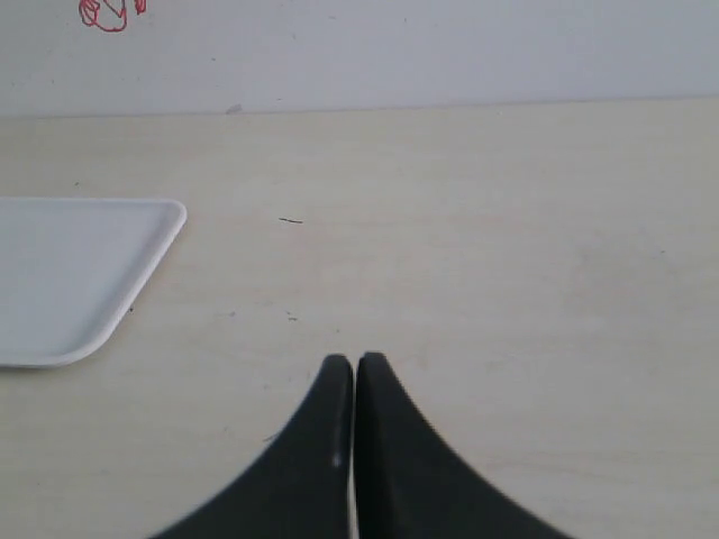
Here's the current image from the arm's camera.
From the viewpoint of this photo, the surface at (652, 468) is 275 mm away.
Out of the surface at (169, 436) and the surface at (636, 36), the one further from the camera is the surface at (636, 36).
The vector from the surface at (636, 36) to the surface at (300, 175) has a length of 380 mm.
